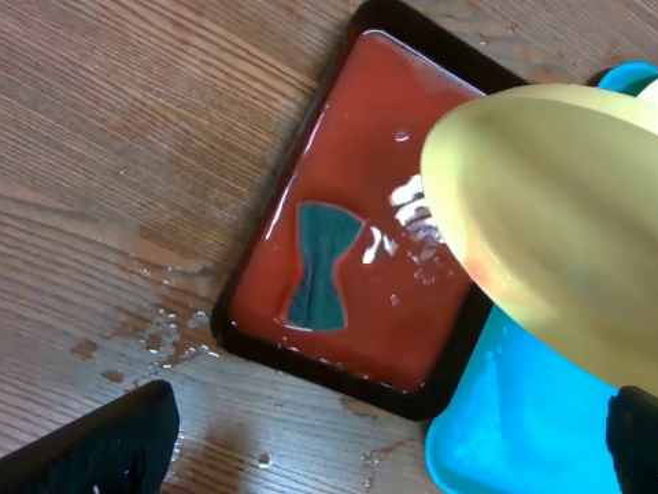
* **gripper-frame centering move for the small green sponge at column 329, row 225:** Left by 50 mm and down by 64 mm.
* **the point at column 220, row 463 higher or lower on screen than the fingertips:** Lower.
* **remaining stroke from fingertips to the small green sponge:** 247 mm.
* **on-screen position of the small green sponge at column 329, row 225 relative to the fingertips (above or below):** Above.
